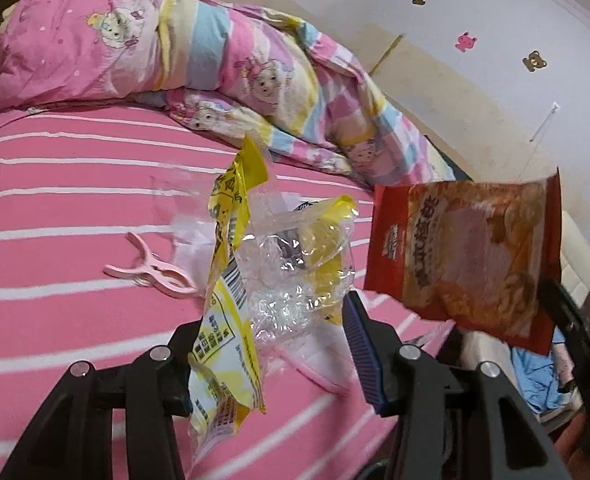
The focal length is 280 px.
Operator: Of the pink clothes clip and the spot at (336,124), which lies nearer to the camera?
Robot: the pink clothes clip
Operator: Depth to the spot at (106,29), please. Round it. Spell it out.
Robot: thirty-one centimetres
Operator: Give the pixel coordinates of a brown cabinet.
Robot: can't see any brown cabinet
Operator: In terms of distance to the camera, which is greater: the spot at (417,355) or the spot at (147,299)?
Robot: the spot at (147,299)
